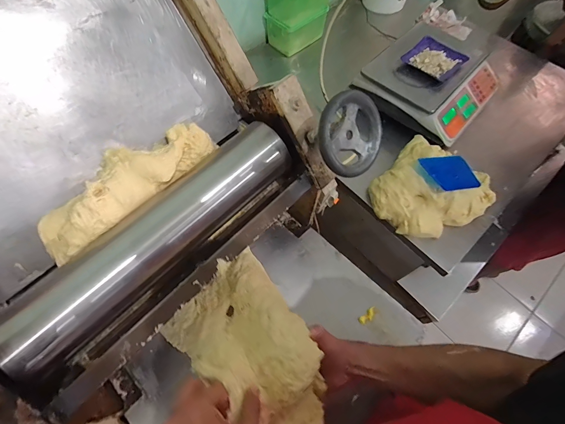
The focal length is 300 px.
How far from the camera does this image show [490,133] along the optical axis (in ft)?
3.28

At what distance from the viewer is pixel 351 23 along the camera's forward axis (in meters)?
1.08

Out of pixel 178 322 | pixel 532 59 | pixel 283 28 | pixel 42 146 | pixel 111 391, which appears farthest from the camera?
pixel 532 59

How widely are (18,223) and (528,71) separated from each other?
1.52 m

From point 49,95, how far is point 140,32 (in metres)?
0.18

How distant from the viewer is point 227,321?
0.51 metres

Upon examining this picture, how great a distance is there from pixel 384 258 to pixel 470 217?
268 millimetres

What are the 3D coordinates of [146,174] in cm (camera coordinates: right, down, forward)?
(-21.8, -6.1, 47.2)

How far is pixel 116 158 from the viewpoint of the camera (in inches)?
18.59

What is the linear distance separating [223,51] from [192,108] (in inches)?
4.70

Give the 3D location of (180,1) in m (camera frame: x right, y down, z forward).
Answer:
(-0.173, -0.358, 0.489)

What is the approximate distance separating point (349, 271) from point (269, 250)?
21.1 centimetres

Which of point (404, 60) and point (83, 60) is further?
point (404, 60)

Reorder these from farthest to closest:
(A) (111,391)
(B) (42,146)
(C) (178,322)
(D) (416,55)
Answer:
1. (D) (416,55)
2. (A) (111,391)
3. (C) (178,322)
4. (B) (42,146)

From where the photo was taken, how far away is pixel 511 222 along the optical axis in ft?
3.38

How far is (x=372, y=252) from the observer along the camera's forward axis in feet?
3.05

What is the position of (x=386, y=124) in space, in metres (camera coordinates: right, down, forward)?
(0.305, -0.257, 0.867)

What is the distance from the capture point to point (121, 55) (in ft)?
1.58

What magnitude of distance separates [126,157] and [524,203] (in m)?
1.17

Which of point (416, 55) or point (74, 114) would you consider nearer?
point (74, 114)

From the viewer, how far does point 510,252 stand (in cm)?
111.6

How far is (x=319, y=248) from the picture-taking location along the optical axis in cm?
78.3
